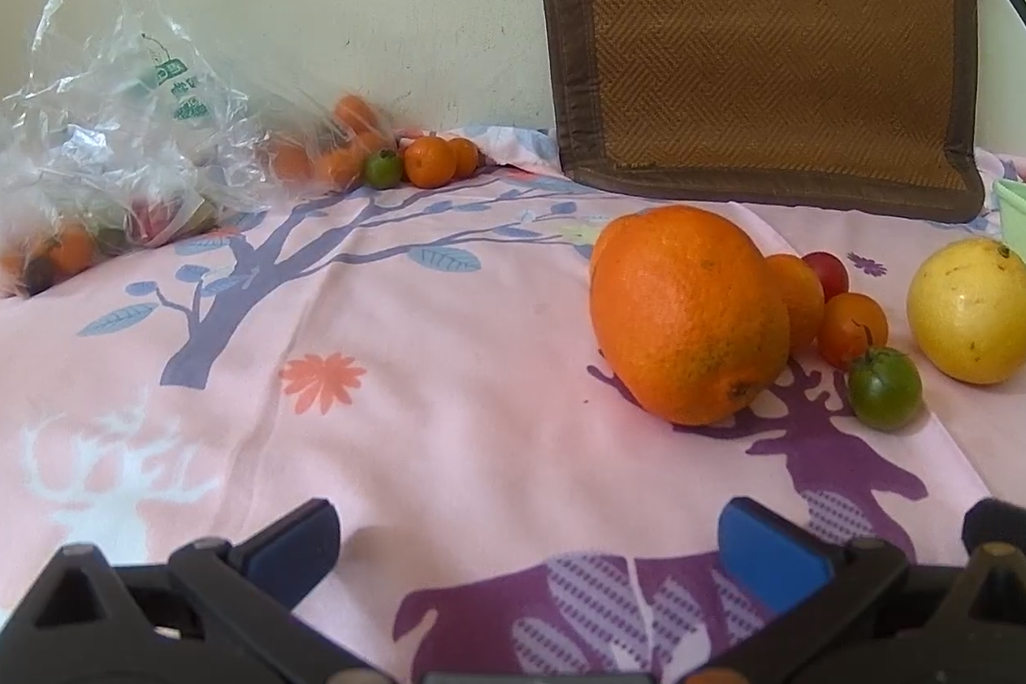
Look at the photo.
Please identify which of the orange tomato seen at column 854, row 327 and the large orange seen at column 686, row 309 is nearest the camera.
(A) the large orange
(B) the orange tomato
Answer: (A)
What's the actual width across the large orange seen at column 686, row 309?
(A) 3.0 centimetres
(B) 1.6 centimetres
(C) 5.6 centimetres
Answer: (C)
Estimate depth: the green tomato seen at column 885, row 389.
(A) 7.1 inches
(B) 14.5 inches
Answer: (A)
